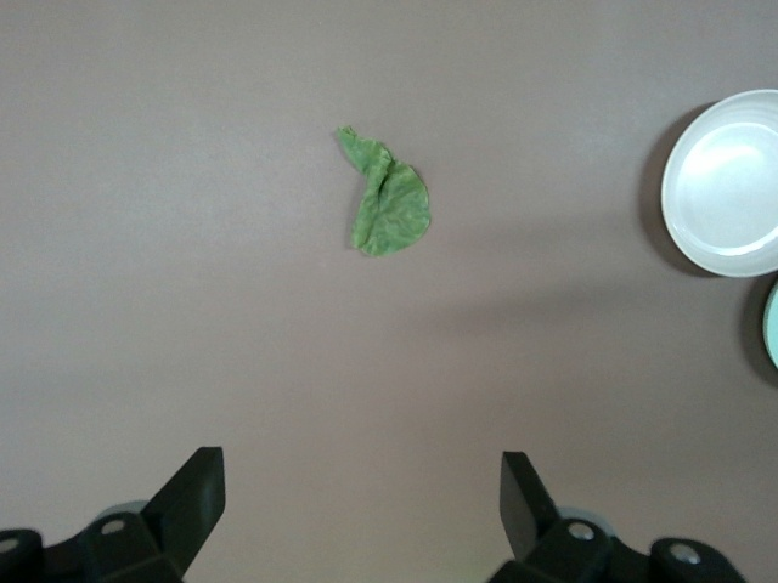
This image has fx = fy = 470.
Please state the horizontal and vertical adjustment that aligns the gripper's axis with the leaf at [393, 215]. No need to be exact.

1 cm to the right; 12 cm up

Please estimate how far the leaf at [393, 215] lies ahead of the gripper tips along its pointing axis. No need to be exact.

about 38 cm

